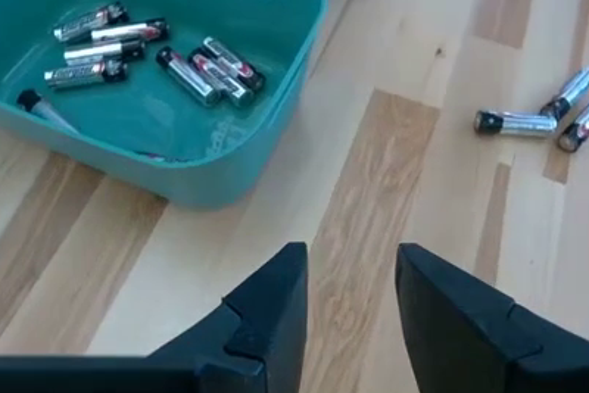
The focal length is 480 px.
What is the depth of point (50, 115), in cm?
29.1
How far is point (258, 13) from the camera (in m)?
0.30
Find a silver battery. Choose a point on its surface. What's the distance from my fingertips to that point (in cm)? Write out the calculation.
Where the fingertips would meet: at (353, 271), depth ≈ 11.0 cm
Silver battery: at (496, 122), depth ≈ 30.1 cm
Ahead = object depth − fingertip depth = 30.1 − 11.0 = 19.1 cm
Right of the fingertips ≈ 10.9 cm
Down from the fingertips ≈ -6.0 cm
Distance = √(ahead² + right² + down²) = √(19.1² + 10.9² + (-6.0)²) = 22.8 cm
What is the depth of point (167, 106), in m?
0.31
